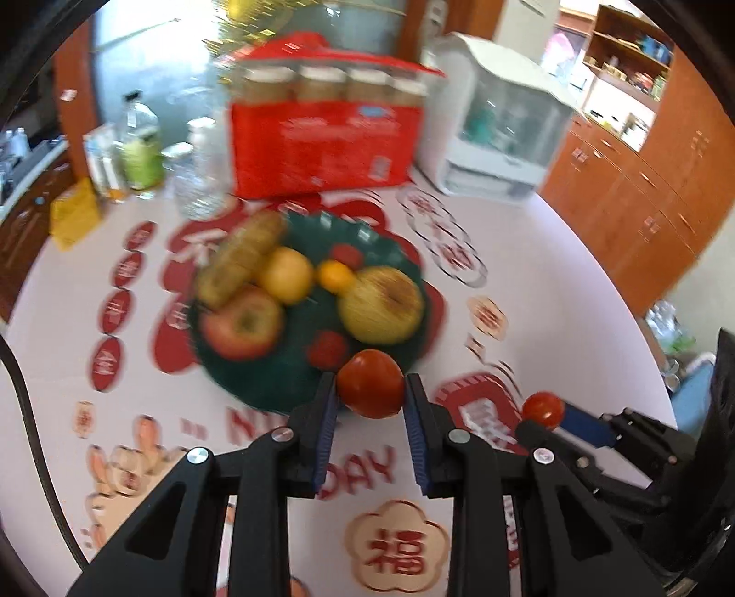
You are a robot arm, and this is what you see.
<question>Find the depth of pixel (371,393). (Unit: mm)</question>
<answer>That's 110 mm.</answer>
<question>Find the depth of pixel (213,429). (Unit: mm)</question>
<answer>That's 197 mm.</answer>
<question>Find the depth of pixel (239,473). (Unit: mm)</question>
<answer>That's 66 mm.</answer>
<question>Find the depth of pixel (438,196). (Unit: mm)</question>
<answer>That's 460 mm.</answer>
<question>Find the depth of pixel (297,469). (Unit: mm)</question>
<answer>That's 70 mm.</answer>
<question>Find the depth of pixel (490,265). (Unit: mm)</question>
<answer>That's 375 mm.</answer>
